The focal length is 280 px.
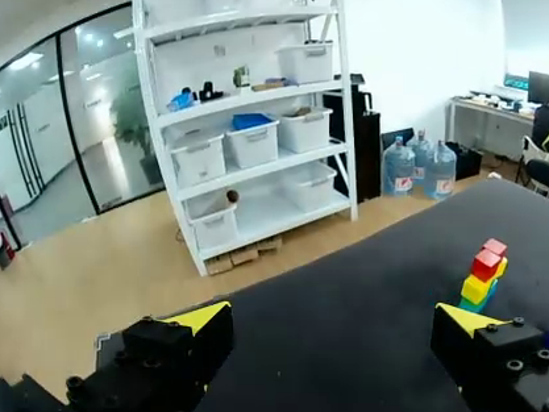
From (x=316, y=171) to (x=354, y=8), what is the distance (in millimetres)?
1324

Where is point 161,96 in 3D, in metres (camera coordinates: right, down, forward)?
(-0.757, -0.684, 1.589)

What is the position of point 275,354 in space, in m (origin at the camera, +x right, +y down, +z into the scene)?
(-0.007, 0.214, 0.362)

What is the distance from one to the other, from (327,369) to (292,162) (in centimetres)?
133.1

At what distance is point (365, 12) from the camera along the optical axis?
1694 millimetres

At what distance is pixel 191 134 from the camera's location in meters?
1.59

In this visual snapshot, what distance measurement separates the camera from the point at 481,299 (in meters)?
0.28

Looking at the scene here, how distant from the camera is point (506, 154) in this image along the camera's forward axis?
2.11 metres

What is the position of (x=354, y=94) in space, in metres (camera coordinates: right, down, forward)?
(0.554, -0.816, 1.831)

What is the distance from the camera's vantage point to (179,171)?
4.868 feet

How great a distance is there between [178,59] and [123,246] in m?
1.48

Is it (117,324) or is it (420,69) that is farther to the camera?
(420,69)

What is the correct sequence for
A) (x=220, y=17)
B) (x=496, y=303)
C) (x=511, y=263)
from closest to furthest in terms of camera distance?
(x=496, y=303) → (x=511, y=263) → (x=220, y=17)

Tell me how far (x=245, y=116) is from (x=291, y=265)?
3.080 ft

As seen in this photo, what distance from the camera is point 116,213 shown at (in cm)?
265.0

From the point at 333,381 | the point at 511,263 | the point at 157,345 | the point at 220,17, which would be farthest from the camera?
the point at 220,17

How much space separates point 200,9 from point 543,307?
200.9 centimetres

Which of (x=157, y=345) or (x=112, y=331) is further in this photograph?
(x=112, y=331)

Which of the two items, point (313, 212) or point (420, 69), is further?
point (420, 69)

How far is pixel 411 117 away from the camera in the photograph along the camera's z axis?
7.173 ft

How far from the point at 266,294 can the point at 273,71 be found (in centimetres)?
168.5

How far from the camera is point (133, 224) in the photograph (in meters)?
2.37

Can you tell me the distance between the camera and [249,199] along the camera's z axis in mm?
2007
